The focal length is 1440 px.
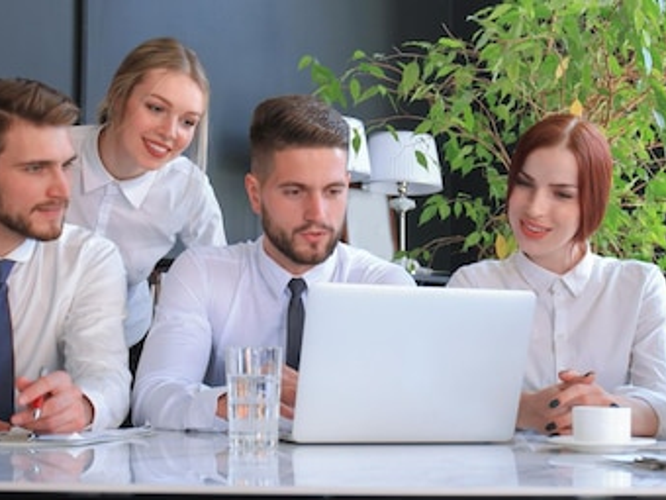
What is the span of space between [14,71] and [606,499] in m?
4.07

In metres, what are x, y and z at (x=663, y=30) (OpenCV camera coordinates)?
(0.84, -0.56, 3.62)

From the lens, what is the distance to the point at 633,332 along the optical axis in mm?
2835

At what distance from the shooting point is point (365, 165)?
5.62 meters

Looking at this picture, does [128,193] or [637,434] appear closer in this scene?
[637,434]

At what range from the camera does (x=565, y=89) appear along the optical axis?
3775 mm

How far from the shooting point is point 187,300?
283 cm

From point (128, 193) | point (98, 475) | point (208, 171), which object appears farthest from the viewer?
point (208, 171)

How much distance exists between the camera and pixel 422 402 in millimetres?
2064

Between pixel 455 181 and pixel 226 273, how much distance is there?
12.3 ft

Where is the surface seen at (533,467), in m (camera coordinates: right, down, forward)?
(0.23, 0.25, 1.64)

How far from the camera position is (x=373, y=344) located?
6.60ft

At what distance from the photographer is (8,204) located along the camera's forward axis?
2.78 meters

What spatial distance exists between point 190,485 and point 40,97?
1664 mm

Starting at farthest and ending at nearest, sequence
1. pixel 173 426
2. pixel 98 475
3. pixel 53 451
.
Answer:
pixel 173 426, pixel 53 451, pixel 98 475

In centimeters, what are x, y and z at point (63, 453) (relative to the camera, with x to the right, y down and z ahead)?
(-33, 25, 181)

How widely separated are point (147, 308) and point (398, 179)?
7.63 feet

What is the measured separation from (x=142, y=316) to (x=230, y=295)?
662 mm

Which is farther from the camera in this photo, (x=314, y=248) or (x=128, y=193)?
(x=128, y=193)

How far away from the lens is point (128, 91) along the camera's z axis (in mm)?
3481

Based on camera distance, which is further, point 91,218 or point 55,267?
point 91,218

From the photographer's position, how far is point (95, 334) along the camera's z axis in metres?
2.79

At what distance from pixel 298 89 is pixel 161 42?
2520 millimetres
